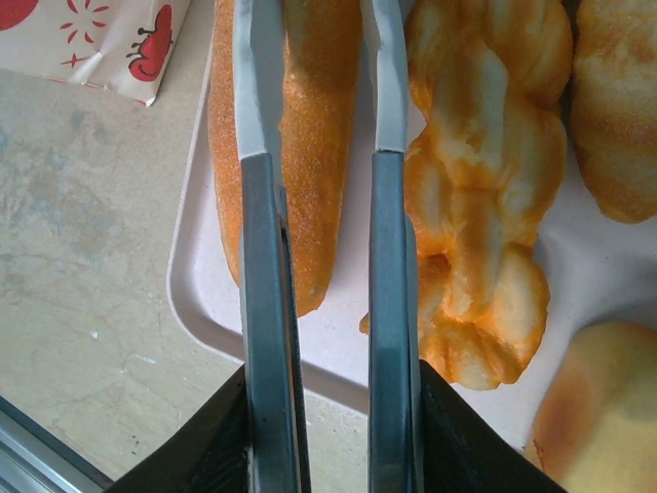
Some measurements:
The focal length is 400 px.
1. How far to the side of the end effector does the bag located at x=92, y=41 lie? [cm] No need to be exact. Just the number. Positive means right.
-10
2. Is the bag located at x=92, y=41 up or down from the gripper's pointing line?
up
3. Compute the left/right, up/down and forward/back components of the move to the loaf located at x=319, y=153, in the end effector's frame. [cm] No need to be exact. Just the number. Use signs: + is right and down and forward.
(-1, -3, 8)
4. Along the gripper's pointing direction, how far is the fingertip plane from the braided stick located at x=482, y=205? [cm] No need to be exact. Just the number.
7
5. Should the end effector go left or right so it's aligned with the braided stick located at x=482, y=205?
right
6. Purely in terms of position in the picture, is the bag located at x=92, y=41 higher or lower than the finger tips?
Higher
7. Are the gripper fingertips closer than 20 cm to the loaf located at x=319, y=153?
Yes
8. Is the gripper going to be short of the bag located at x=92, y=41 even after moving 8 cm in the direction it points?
Yes
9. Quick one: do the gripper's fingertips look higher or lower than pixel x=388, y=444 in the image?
Higher
